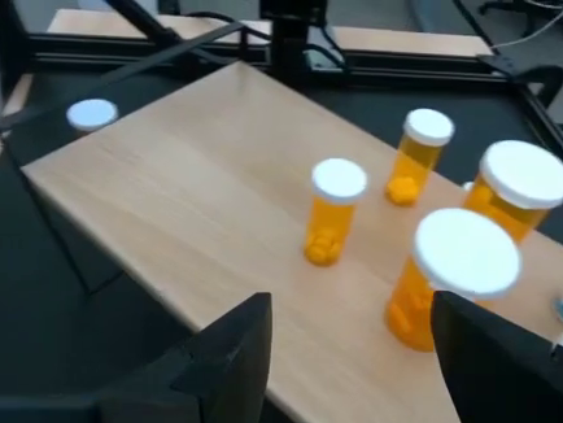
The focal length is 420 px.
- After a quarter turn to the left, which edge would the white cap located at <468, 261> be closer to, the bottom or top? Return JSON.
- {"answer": "top"}
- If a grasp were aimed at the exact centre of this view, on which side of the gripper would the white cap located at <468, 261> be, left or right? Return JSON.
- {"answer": "right"}
